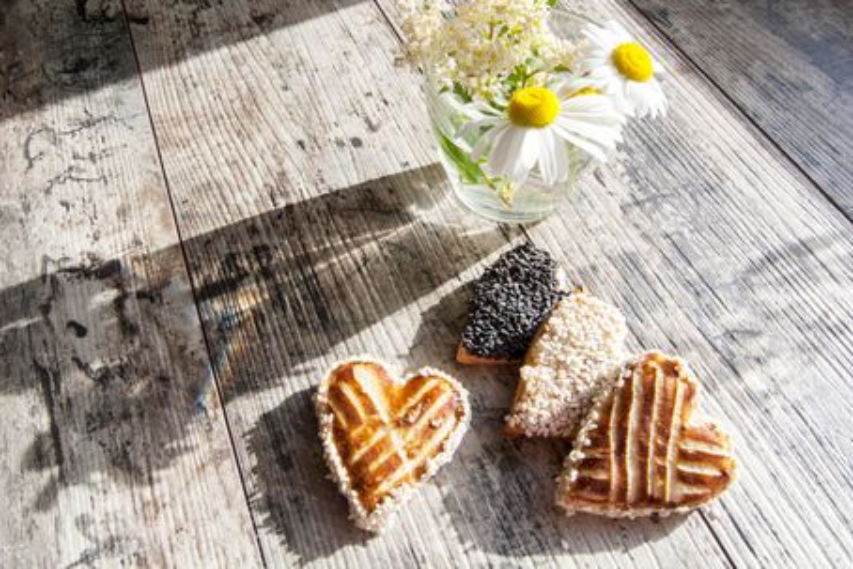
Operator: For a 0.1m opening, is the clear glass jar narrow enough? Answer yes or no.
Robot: yes
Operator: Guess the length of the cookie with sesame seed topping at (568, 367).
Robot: 0.056m
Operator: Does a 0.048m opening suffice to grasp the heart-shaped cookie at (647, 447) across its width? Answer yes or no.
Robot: no
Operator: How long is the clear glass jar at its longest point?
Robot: 0.087m
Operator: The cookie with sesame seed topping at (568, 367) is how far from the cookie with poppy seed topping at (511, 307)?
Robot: 0.036m
